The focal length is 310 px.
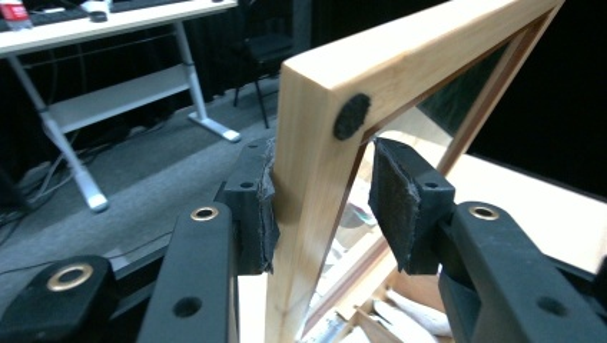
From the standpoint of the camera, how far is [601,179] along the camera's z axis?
464 mm

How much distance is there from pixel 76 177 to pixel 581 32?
75.60 inches

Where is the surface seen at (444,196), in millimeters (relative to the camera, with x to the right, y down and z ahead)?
(34, 6, 75)

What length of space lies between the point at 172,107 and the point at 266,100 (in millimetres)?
655

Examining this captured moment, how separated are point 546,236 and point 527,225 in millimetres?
24

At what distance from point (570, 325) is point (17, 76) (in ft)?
6.122

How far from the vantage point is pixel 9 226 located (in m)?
1.356

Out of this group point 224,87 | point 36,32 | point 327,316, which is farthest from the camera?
point 224,87

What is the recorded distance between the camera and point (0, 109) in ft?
4.789

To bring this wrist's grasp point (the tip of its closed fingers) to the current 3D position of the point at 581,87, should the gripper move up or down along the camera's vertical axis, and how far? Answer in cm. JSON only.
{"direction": "up", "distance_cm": 12.3}

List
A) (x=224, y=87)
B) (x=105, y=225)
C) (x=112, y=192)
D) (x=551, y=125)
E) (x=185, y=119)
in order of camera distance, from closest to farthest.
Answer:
(x=551, y=125) < (x=105, y=225) < (x=112, y=192) < (x=185, y=119) < (x=224, y=87)

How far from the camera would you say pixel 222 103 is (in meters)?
2.259

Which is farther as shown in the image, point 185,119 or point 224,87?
point 224,87

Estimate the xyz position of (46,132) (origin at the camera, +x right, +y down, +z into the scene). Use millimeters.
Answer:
(-1219, -189, 1461)

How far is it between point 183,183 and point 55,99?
785 mm

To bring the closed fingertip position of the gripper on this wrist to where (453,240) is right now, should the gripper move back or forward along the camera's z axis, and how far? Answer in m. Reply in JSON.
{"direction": "back", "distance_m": 0.041}

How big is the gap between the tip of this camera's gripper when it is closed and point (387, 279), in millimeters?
203

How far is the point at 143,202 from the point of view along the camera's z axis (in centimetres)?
145.2

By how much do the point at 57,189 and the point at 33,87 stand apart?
505 millimetres

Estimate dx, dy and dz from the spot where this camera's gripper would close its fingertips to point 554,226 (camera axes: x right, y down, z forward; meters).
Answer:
(0.321, 0.070, 0.294)

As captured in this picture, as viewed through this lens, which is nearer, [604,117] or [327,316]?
[327,316]

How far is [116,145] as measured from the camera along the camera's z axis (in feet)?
6.116

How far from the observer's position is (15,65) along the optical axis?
4.169ft

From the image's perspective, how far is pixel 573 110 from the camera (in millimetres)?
457

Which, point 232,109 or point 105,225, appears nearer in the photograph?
point 105,225

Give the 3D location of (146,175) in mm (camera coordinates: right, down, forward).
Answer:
(-822, 17, 1625)

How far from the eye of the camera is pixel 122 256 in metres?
1.208
